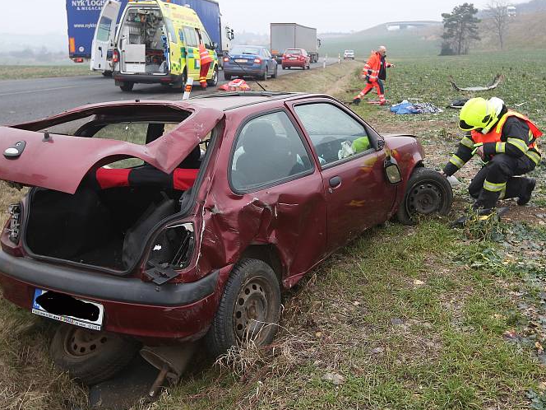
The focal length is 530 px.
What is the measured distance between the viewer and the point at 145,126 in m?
3.97

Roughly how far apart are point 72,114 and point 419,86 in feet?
69.3

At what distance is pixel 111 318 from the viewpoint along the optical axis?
2877mm

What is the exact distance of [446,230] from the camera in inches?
200

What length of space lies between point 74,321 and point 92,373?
1.75 feet

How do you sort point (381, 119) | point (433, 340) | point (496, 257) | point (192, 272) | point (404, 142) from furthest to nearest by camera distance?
point (381, 119) → point (404, 142) → point (496, 257) → point (433, 340) → point (192, 272)

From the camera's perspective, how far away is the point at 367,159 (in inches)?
177

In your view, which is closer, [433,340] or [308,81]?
[433,340]

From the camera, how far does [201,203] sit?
293cm

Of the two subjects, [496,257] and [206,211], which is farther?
[496,257]

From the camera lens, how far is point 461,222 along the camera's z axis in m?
5.21

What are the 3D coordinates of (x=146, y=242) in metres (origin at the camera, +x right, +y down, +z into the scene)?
(-0.68, 0.20, 2.86)

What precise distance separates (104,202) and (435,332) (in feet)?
8.06

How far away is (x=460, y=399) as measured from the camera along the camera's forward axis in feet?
9.10

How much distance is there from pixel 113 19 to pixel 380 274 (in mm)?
14844

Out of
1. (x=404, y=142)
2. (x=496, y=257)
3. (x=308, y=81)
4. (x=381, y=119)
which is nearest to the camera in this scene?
(x=496, y=257)

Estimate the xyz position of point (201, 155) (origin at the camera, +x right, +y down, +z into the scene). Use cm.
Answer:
(-53, -37, 392)

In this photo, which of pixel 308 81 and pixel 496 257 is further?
pixel 308 81

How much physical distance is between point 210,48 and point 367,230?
579 inches

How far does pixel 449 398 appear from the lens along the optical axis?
2.78m

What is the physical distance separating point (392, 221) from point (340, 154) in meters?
1.40

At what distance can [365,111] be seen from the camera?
14955mm

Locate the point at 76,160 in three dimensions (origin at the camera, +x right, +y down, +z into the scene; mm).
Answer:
(-1014, -232, 2724)
